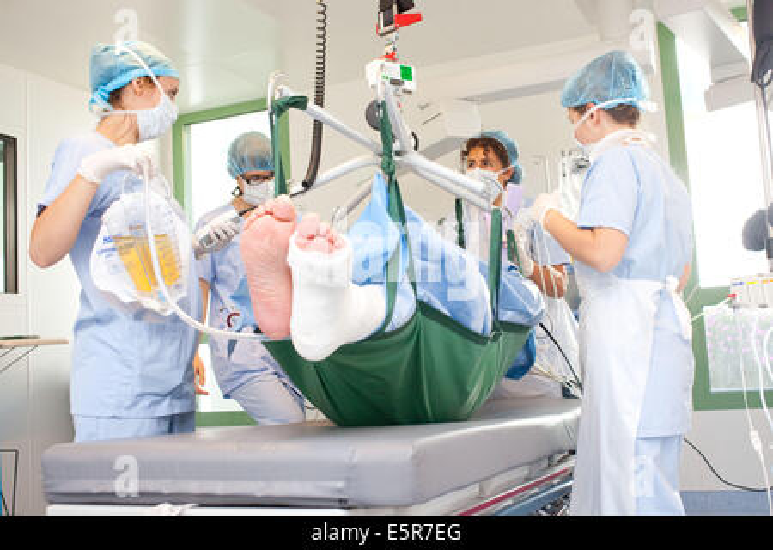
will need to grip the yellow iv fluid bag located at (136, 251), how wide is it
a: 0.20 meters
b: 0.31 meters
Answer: a
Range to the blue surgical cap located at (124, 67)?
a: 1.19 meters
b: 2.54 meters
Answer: b
